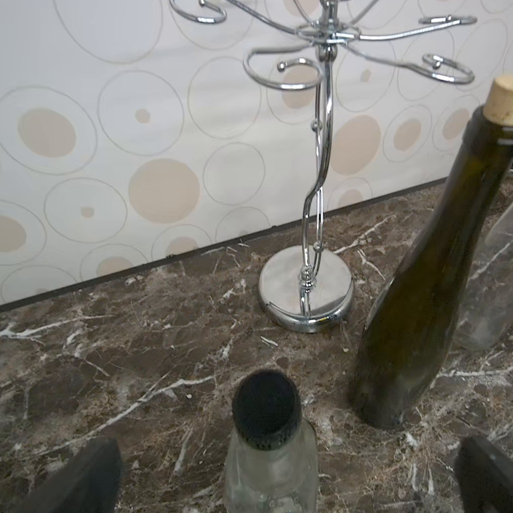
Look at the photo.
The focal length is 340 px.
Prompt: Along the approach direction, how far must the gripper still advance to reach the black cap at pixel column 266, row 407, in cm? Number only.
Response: 3

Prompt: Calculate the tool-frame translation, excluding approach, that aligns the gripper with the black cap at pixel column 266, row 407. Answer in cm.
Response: left 1 and down 2

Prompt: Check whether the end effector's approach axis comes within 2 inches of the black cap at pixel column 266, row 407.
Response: Yes.

